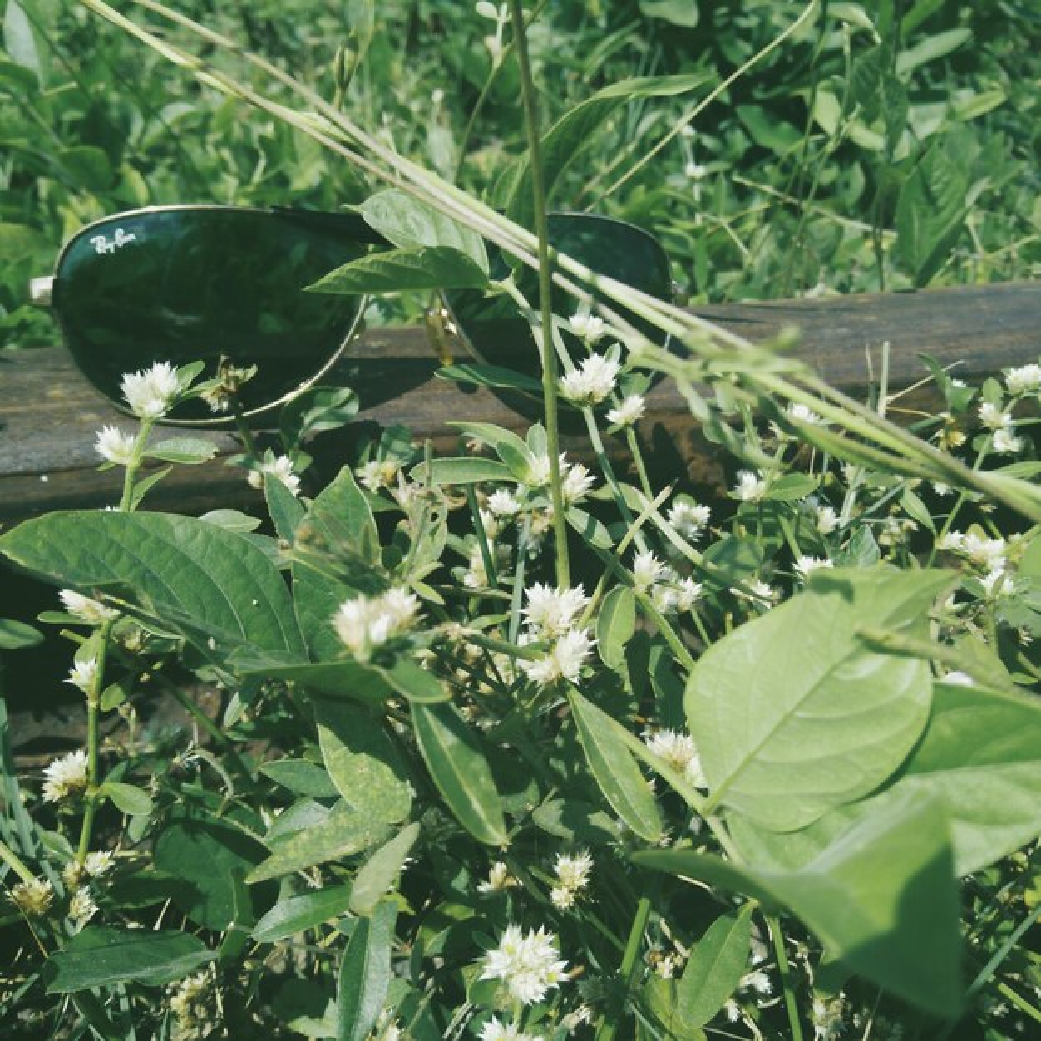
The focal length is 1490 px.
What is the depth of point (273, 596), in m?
0.264
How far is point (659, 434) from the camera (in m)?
0.350
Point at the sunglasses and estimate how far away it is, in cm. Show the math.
Position in the image: (268, 296)
Endpoints: (39, 301), (667, 281)
Span in pixels = sqrt((667 - 39)^2 + (301 - 281)^2) = 628 px
True span: about 15.4 cm
Depth = focal length * true span / span in pixels = 1490 * 15.4 / 628 = 36.5 cm
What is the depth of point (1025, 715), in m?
0.227
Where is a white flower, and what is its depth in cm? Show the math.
Position in the image: (526, 963)
Endpoints: (488, 953), (564, 976)
Span in pixels = sqrt((564 - 488)^2 + (976 - 953)^2) = 79 px
True span: about 1.4 cm
Depth = focal length * true span / span in pixels = 1490 * 1.4 / 79 = 26.4 cm
